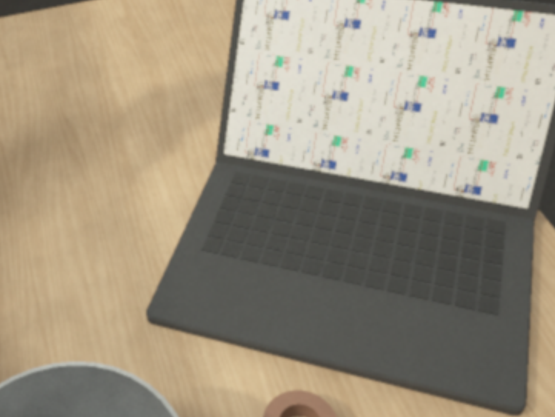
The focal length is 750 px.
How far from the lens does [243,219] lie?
73.2 centimetres

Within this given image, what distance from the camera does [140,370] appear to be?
0.62 m

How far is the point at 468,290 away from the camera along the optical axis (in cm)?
68.0

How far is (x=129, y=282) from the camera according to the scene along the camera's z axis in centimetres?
69.0

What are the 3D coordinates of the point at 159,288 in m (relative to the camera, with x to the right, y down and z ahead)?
(-0.107, 0.072, 0.671)

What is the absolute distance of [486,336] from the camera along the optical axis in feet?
2.12

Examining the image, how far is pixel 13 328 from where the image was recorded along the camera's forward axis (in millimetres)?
649

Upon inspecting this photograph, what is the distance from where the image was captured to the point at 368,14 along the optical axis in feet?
2.38

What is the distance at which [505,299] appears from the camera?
0.68 metres

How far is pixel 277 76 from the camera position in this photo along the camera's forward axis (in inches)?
29.80
